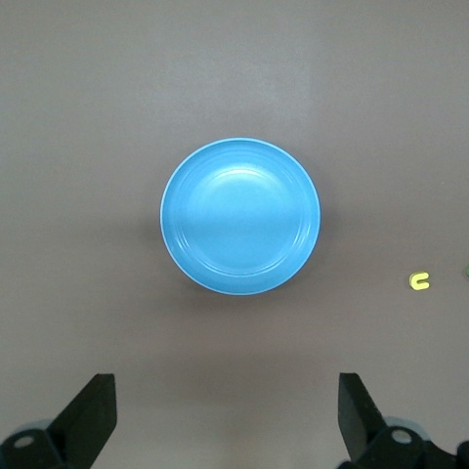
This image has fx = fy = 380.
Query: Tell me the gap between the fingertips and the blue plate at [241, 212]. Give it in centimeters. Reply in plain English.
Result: Straight-line range from the fingertips to the blue plate at [241, 212]: 33.0 cm.
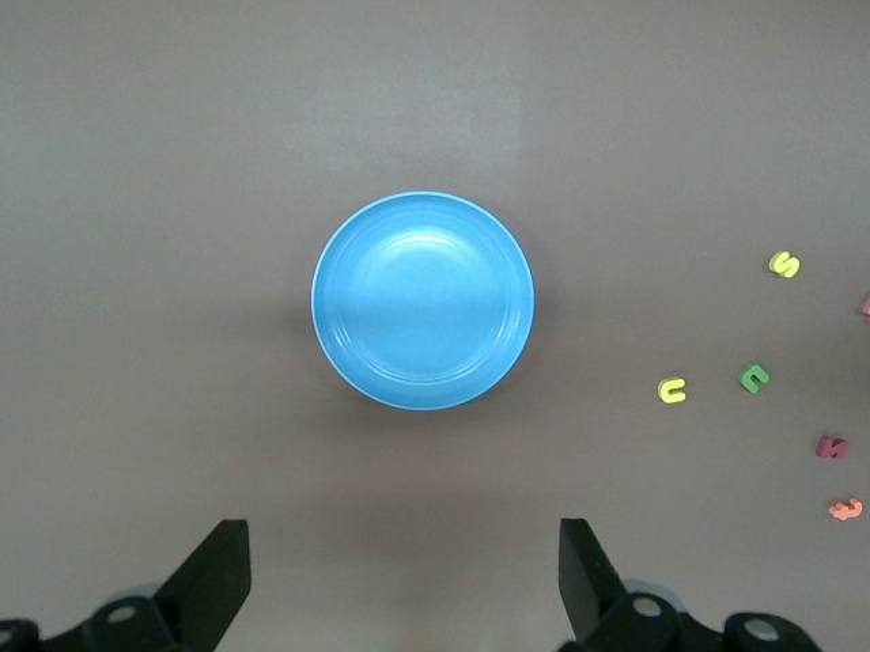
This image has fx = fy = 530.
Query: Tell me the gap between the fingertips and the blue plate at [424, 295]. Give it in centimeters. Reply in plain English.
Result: Straight-line range from the fingertips to the blue plate at [424, 295]: 33.0 cm.
